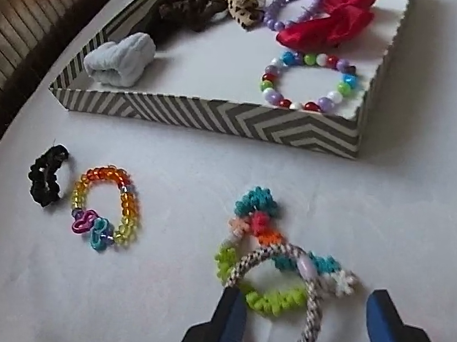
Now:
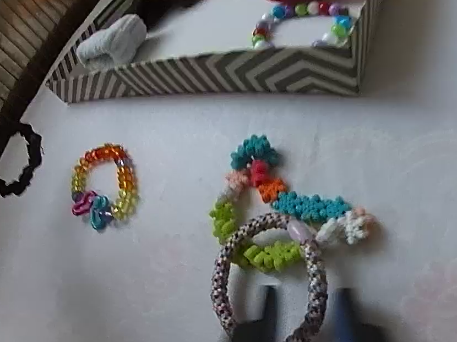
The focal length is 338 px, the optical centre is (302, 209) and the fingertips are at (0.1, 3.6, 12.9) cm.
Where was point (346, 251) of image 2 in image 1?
[334, 303]
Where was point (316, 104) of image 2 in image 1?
[317, 162]
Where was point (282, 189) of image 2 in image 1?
[280, 242]
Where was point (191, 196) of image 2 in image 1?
[193, 233]
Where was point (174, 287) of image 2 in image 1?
[174, 315]
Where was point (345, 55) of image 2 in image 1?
[350, 127]
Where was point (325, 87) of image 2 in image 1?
[327, 148]
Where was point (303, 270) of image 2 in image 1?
[297, 313]
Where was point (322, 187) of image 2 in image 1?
[315, 242]
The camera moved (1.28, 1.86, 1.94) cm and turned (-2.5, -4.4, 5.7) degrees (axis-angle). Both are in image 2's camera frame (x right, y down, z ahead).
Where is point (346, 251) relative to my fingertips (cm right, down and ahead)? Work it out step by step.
Same point in image 1: (334, 303)
Lens distortion: small
Without the rotation = (334, 303) rotated by (2.5, 4.4, -5.7) degrees = (368, 283)
Parallax in y = 283 - 251 = 32 px
Pixels from centre = 283 - 209 = 74 px
Depth = (focal length × move down - pixels from centre × move ahead) / parallax = (338 × 1.86 - 74 × 1.94) / 32 = (628.68 - 143.56) / 32 = 485.12 / 32 = 15.2 cm
Right of the camera = (x - centre x) × depth / focal length = (346 - 302) × 15.2 / 338 = 2.0 cm
Down from the camera = (y - centre y) × depth / focal length = (251 - 209) × 15.2 / 338 = 1.9 cm
From the fingertips = (right, down, depth) - fingertips = (2.0, 1.9, 15.2) - (0.1, 3.6, 12.9) = (1.9, -1.7, 2.3) cm
Between the fingers? no
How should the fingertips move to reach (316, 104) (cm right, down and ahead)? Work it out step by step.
Same point in image 1: (317, 162)
Lens distortion: small
Without the rotation = (317, 162) rotated by (2.5, 4.4, -5.7) degrees = (338, 144)
Parallax in y = 144 - 104 = 40 px
Pixels from centre = 144 - 209 = -65 px
Depth = (focal length × move down - pixels from centre × move ahead) / parallax = (338 × 1.86 - (-65) × 1.94) / 40 = (628.68 - (-126.1)) / 40 = 754.78 / 40 = 18.9 cm
Right of the camera ≈ 0.8 cm
Down from the camera ≈ -6.1 cm
From the fingertips = (right, down, depth) - fingertips = (0.8, -6.1, 18.9) - (0.1, 3.6, 12.9) = (0.7, -9.7, 6.0) cm
Between the fingers? no
